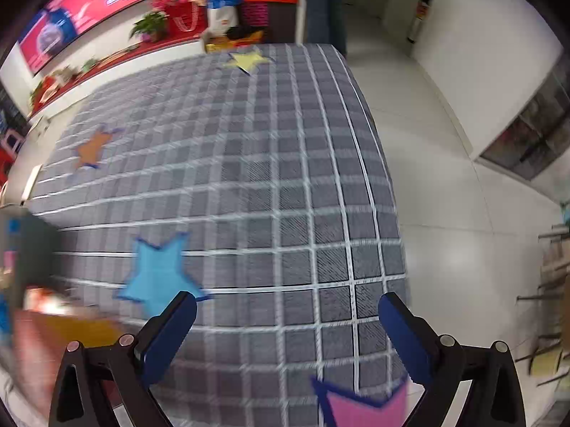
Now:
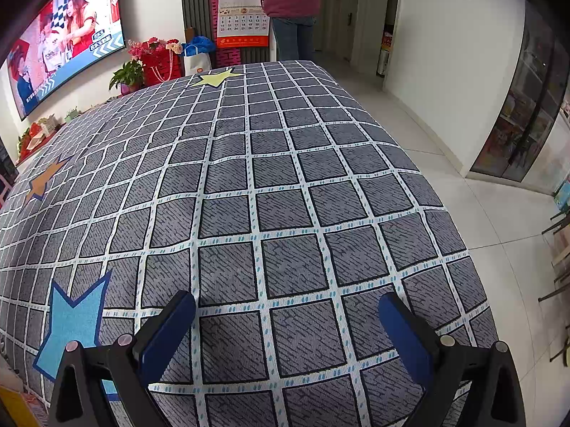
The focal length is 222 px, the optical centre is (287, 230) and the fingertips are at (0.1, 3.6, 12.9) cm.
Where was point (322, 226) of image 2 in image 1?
[313, 208]
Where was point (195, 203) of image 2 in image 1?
[238, 188]
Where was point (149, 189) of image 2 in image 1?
[204, 173]
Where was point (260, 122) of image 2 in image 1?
[281, 121]
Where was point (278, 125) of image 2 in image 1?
[295, 125]
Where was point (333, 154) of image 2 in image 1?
[328, 157]
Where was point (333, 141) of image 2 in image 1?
[331, 145]
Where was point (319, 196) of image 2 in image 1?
[314, 188]
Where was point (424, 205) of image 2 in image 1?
[378, 203]
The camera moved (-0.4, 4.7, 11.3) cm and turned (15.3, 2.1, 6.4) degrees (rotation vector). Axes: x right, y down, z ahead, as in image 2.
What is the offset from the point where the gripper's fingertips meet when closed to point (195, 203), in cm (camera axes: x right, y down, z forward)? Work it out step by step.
Match in image 1: (238, 188)
Lens distortion: small
Corrected for the turn = (238, 188) rotated by (-15.3, -2.1, -6.4) degrees = (229, 254)
Disparity in y = 254 − 203 = 51 px
Pixels from centre = 254 − 230 = 24 px
Depth = (focal length × move down − pixels from centre × move ahead) / disparity = (222 × 4.7 − 24 × 11.3) / 51 = (1043.4 − 271.2) / 51 = 772.2 / 51 = 15.1 cm
Right of the camera ≈ -6.7 cm
Down from the camera ≈ -1.9 cm
Offset = (right, down, depth) − fingertips = (-6.7, -1.9, 15.1) − (0.1, 3.6, 12.9) = (-6.8, -5.5, 2.2) cm
Between the fingers? no
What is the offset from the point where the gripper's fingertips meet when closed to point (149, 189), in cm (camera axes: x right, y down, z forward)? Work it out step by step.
Match in image 1: (204, 173)
Lens distortion: noticeable, but triangulation still works here
Corrected for the turn = (204, 173) rotated by (-15.3, -2.1, -6.4) degrees = (194, 243)
Disparity in y = 243 − 189 = 54 px
Pixels from centre = 243 − 230 = 13 px
Depth = (focal length × move down − pixels from centre × move ahead) / disparity = (222 × 4.7 − 13 × 11.3) / 54 = (1043.4 − 146.9) / 54 = 896.5 / 54 = 16.6 cm
Right of the camera ≈ -12.1 cm
Down from the camera ≈ -3.6 cm
Offset = (right, down, depth) − fingertips = (-12.1, -3.6, 16.6) − (0.1, 3.6, 12.9) = (-12.2, -7.2, 3.7) cm
Between the fingers? no
